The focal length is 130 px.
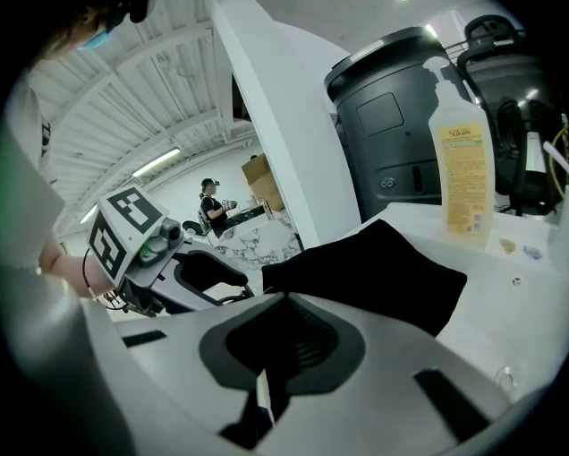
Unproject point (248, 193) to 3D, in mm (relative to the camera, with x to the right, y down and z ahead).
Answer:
(-1030, -965, 3718)

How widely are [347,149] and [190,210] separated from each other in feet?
13.52

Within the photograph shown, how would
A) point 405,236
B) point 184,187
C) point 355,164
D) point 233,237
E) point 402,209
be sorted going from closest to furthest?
point 405,236 < point 402,209 < point 355,164 < point 233,237 < point 184,187

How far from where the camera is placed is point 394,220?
11.29 inches

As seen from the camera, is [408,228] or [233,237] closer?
[408,228]

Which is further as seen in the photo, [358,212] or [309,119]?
[358,212]

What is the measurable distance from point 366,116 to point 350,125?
8.8cm

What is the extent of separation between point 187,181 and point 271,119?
13.244 feet

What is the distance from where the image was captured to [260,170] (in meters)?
1.57

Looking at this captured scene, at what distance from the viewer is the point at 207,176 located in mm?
3377

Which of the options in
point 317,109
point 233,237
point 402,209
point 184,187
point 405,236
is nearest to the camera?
point 405,236

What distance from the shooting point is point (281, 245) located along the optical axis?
814 mm

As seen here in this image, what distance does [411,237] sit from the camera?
21.0cm

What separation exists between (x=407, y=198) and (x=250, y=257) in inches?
31.88

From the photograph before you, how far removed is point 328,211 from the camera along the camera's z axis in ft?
1.68

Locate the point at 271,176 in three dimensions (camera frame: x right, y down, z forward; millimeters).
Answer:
(-163, -637, 1626)

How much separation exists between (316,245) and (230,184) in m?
3.65

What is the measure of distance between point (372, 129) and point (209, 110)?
3.12m

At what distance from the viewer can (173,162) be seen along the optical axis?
3.04 metres

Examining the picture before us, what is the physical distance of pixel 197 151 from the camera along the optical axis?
10.479ft

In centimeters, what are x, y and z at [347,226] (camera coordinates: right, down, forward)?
(27.3, -0.8, 55.4)

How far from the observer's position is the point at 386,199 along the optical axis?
46.2 cm

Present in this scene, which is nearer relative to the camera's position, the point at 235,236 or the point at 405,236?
the point at 405,236
